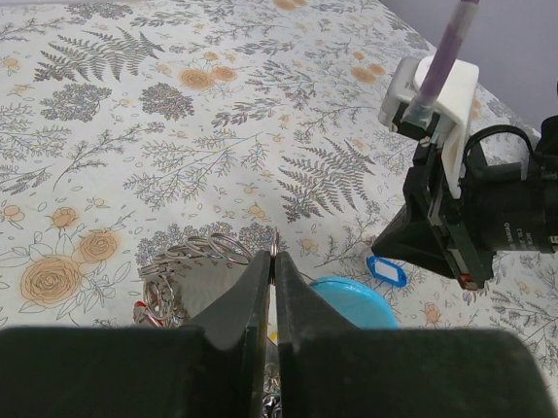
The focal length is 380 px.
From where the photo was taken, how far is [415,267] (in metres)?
0.378

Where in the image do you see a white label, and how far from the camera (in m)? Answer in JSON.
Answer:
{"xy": [386, 269], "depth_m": 0.365}

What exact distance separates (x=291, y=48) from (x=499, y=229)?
44.1 centimetres

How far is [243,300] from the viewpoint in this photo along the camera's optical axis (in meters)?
0.095

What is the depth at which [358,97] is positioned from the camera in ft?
1.759

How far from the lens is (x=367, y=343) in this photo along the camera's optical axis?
0.111 ft

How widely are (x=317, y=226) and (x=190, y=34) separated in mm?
333

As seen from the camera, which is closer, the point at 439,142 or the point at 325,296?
the point at 325,296

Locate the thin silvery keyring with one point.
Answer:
[211,248]

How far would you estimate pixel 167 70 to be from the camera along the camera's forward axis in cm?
45.6

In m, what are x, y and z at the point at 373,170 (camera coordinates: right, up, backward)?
(0.113, 0.046, -0.451)

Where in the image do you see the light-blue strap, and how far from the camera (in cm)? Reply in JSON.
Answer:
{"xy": [356, 301], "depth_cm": 15.7}

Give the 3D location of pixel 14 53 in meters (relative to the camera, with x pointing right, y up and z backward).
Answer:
(-0.283, 0.166, -0.400)

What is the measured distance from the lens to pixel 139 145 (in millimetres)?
373

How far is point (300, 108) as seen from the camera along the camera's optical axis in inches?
19.04

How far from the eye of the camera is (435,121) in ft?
0.656

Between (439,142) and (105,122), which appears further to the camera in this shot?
(105,122)

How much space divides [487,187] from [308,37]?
1.516 feet

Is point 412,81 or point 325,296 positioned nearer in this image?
point 325,296

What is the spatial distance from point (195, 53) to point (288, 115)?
14.9 cm
